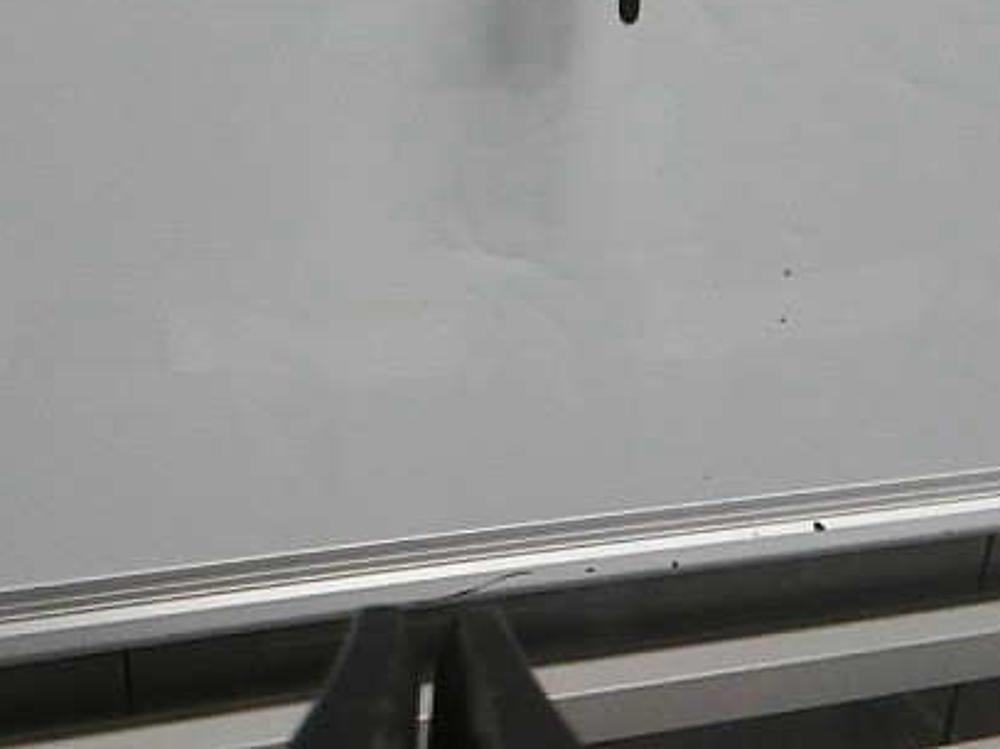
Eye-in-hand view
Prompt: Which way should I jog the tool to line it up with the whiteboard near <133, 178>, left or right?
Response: left

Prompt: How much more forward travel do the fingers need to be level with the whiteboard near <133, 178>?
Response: ~6.5 in

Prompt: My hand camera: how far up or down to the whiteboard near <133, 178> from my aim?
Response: up: 0.6 in

